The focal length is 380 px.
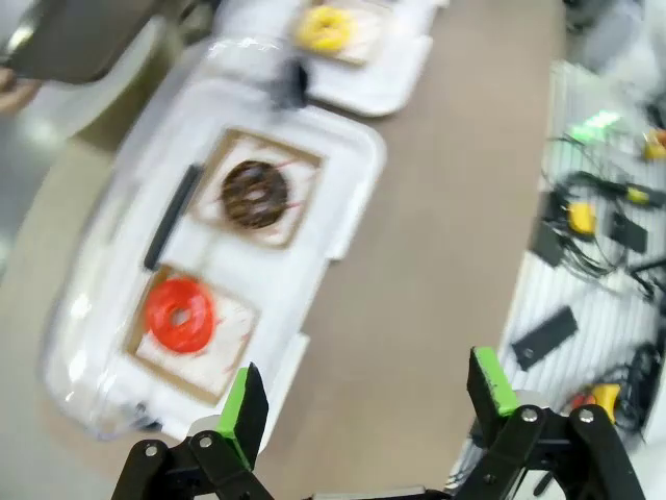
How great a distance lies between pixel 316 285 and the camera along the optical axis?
0.458 m

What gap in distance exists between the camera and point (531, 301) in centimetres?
63.9

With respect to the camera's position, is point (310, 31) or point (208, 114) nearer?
point (208, 114)

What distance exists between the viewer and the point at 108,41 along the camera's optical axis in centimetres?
31.4

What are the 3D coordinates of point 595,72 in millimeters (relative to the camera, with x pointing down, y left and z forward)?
(-1033, -1499, 1587)

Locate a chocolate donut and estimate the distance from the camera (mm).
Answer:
(255, 194), 459 mm

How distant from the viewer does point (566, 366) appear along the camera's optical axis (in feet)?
2.032

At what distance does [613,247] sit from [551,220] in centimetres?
19.4

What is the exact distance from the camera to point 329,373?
17.92 inches

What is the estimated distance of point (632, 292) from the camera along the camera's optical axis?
2.138 feet

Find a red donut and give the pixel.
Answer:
(179, 314)

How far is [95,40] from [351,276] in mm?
428

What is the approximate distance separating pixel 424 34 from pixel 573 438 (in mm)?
646

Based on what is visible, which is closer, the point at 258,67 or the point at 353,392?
the point at 258,67

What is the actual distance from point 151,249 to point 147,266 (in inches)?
0.54

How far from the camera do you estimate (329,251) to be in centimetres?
45.9

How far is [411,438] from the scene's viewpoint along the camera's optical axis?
0.445 meters

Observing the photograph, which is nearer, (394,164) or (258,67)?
(258,67)

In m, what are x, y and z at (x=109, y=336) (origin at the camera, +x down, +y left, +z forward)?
(0.069, 0.186, 0.275)
